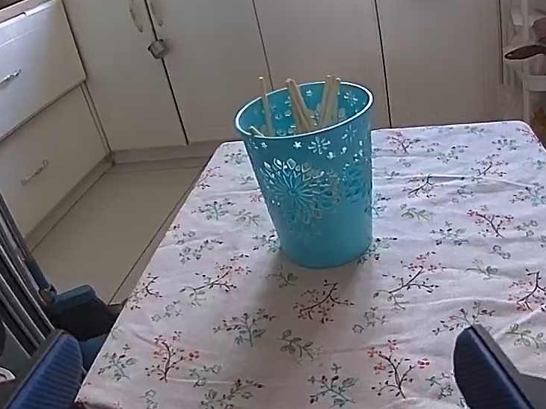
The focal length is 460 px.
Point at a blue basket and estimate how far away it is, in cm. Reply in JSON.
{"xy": [316, 179], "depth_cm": 40.4}
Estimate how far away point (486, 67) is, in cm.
122.4
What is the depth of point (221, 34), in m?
1.398
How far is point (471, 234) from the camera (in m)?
0.457
